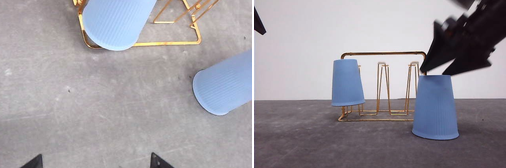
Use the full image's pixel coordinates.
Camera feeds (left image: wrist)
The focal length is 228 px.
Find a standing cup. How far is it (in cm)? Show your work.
Position in the image: (226, 85)
Edge pixels: (218, 62), (238, 107)
Apparent size = sqrt((238 - 218)^2 + (107 - 62)^2) = 49 px
Real size ≈ 7.5 cm
Distance from the camera = focal length * real size / apparent size = 228 * 7.5 / 49 = 34.9 cm
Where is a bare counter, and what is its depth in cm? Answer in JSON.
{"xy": [5, 87], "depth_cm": 28.6}
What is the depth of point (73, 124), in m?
0.300
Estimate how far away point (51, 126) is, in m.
0.289
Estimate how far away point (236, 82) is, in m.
0.325
